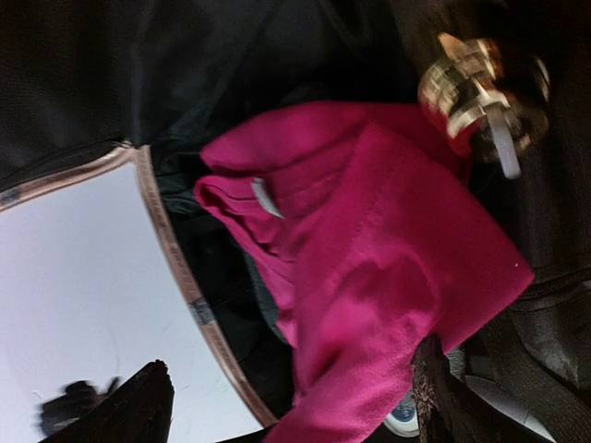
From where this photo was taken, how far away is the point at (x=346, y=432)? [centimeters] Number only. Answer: 11
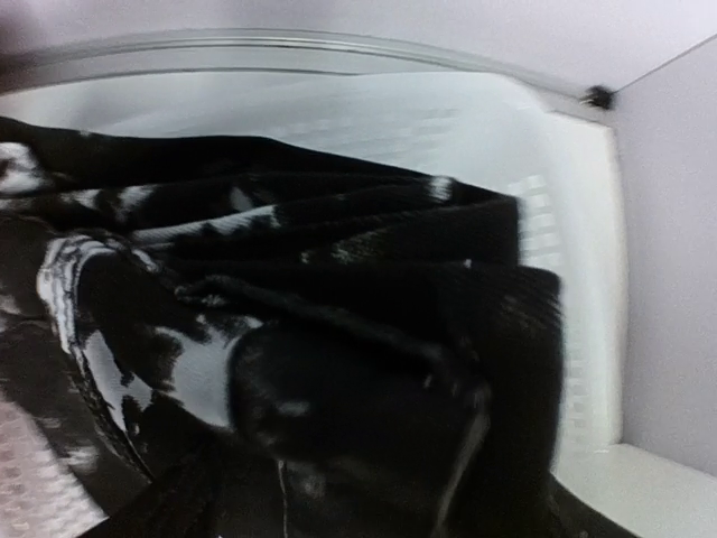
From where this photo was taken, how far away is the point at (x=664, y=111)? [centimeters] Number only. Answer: 26
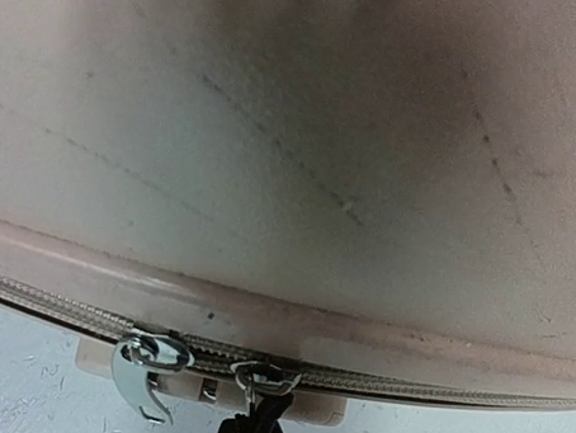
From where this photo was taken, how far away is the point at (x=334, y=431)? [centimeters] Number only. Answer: 19
